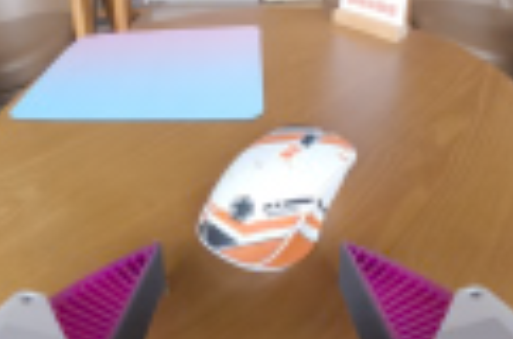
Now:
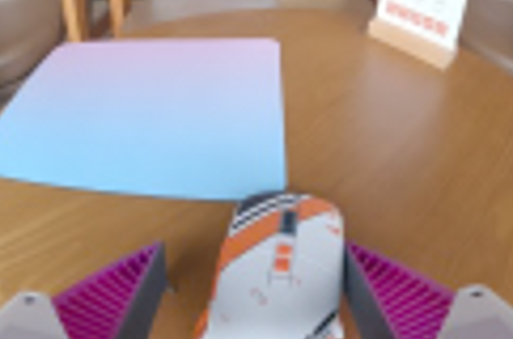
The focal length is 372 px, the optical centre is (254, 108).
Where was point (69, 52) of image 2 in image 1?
[85, 44]
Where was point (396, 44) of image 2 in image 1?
[356, 27]
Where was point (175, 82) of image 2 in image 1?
[179, 55]
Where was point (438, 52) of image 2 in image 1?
[391, 29]
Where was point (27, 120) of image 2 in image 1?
[58, 85]
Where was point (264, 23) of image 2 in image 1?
[247, 17]
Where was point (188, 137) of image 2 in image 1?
[190, 86]
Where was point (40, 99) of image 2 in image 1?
[68, 71]
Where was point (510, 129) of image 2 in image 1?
[454, 79]
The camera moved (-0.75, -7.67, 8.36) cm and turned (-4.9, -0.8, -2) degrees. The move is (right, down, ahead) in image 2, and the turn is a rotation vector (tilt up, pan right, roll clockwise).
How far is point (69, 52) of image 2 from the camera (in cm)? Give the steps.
In image 1: (85, 44)
Lens distortion: too large to triangulate
Depth ≈ 38.0 cm
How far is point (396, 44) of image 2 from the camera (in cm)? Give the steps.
In image 1: (356, 27)
Lens distortion: too large to triangulate
Depth ≈ 39.3 cm
